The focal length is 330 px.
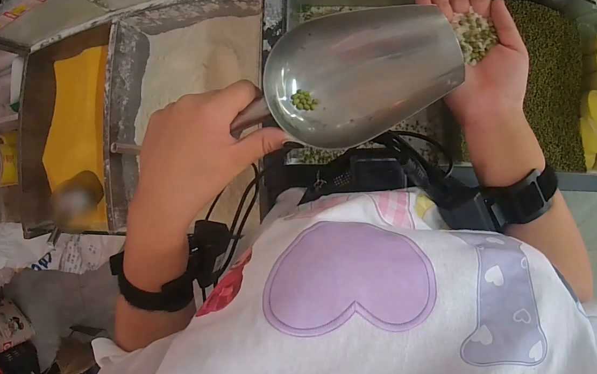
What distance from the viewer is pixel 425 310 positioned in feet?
0.456

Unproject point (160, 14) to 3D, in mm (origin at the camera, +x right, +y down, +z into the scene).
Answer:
(-259, -318, 514)

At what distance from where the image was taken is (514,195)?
215 millimetres

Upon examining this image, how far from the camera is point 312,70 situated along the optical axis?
0.830 feet

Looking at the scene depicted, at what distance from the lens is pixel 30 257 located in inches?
41.41

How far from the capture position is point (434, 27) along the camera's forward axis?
21.7cm

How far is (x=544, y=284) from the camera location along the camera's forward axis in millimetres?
135

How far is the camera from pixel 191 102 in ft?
0.680

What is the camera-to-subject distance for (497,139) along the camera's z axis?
22.2 centimetres

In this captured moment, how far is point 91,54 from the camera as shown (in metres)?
0.640
